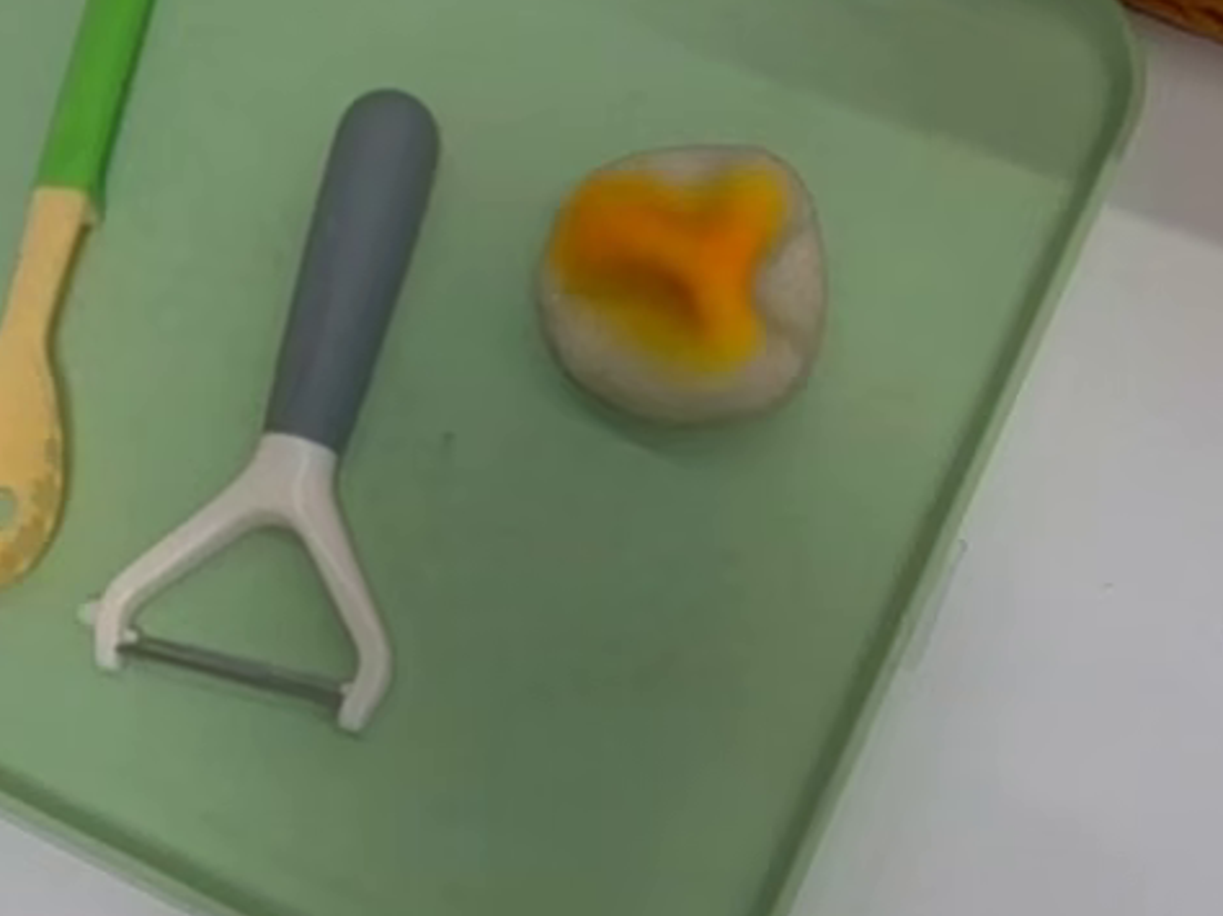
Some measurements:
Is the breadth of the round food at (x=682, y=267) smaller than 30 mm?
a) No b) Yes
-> a
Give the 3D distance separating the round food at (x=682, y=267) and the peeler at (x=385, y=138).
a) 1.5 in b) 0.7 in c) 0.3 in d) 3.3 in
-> d
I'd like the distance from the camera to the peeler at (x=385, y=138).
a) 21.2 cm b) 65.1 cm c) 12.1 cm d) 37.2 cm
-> d
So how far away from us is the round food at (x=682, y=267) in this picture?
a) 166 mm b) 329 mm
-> b
